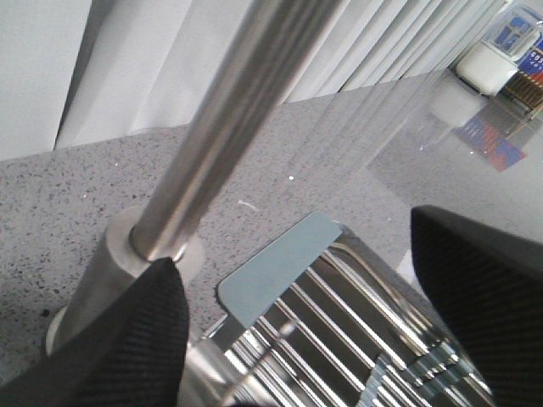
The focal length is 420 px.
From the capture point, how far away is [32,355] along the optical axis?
202mm

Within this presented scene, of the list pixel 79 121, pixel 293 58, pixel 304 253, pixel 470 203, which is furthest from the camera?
pixel 470 203

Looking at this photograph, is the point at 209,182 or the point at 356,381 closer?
the point at 209,182

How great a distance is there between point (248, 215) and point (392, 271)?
16.5 cm

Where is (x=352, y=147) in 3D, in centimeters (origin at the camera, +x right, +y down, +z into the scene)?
(13.4, -5.4, 60.9)

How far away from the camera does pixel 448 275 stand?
0.10 meters

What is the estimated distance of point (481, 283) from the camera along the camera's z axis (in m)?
0.09

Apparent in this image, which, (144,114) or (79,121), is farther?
(144,114)

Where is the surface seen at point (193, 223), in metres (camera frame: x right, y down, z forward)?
(-0.022, 0.013, 0.139)

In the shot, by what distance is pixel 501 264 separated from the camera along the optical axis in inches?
3.08

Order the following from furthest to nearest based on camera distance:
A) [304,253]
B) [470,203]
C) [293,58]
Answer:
[470,203] → [304,253] → [293,58]

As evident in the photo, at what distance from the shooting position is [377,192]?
0.56 metres

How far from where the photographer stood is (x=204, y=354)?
0.18 metres

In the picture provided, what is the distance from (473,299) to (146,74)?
291mm

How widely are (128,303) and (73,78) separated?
0.760 feet

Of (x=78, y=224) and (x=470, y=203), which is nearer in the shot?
(x=78, y=224)

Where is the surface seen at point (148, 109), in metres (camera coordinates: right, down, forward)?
(-0.104, -0.069, 0.387)

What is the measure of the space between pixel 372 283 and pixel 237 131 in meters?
0.34

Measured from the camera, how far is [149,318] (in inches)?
3.56

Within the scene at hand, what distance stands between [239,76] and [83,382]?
3.11 inches

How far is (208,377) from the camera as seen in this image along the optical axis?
17.8cm

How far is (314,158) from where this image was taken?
1.746ft

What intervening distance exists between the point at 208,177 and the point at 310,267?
26.7 centimetres
